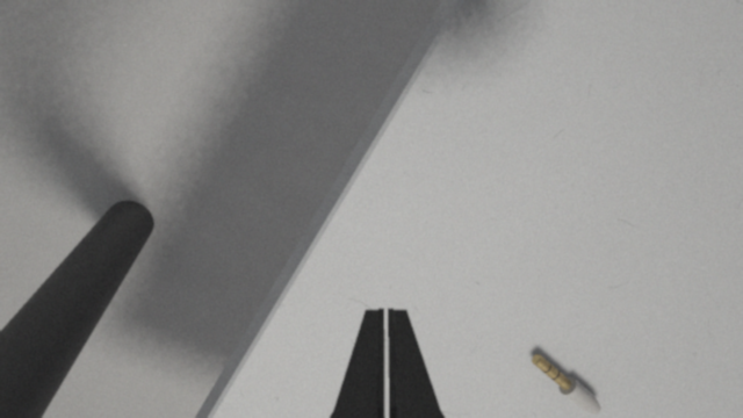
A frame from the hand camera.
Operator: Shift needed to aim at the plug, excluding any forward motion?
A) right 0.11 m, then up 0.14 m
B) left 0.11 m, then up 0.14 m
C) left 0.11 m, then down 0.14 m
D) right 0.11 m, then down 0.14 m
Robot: D
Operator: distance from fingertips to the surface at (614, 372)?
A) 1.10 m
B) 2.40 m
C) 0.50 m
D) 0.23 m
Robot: D
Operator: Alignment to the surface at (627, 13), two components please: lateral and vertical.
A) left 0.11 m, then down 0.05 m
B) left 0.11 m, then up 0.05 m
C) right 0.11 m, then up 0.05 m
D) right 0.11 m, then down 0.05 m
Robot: C
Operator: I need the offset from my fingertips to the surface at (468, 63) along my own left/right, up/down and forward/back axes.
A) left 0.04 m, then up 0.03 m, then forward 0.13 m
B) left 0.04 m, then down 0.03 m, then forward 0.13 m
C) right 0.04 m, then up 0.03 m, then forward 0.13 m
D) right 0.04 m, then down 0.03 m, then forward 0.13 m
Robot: C
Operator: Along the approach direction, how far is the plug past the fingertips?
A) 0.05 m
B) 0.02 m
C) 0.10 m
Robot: C
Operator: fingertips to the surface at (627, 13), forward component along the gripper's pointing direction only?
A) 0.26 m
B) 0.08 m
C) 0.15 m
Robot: C
